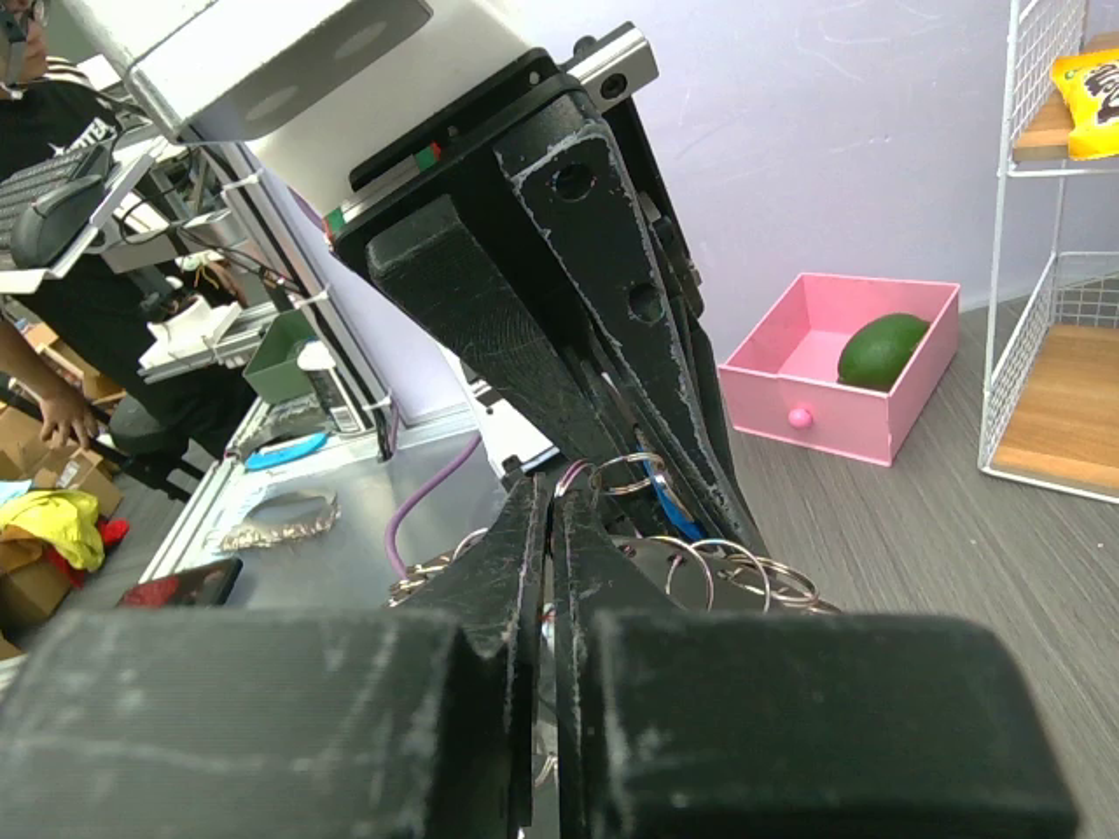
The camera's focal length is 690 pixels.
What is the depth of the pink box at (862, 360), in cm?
59.3
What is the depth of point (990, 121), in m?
0.629
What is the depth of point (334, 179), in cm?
14.1
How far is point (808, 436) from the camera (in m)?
0.598
